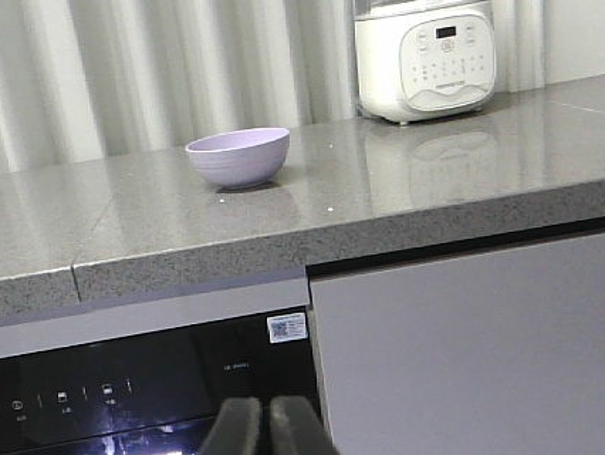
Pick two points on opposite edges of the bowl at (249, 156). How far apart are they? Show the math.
Physical span ≈ 11.7 cm
Edge pixels: (193, 166), (287, 151)
Span in pixels = √((287 − 193)² + (166 − 151)²) = 95 px
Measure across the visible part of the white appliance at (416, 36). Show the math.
Physical span ≈ 21.6 cm
Edge pixels: (355, 40), (492, 33)
Span in pixels = √((492 − 355)² + (40 − 33)²) = 137 px
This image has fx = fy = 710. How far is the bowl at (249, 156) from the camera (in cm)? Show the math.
Distance = focal length × physical span / span in pixels = 710 × 11.7 / 95 = 87.4 cm
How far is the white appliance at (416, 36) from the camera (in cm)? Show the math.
Distance = focal length × physical span / span in pixels = 710 × 21.6 / 137 = 111.9 cm
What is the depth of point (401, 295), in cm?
74.2
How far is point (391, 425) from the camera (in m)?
0.80
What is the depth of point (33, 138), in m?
1.32
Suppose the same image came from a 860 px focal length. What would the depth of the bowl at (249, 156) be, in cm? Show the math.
Distance = focal length × physical span / span in pixels = 860 × 11.7 / 95 = 105.9 cm
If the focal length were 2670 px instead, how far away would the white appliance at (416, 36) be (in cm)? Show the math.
Distance = focal length × physical span / span in pixels = 2670 × 21.6 / 137 = 421.0 cm
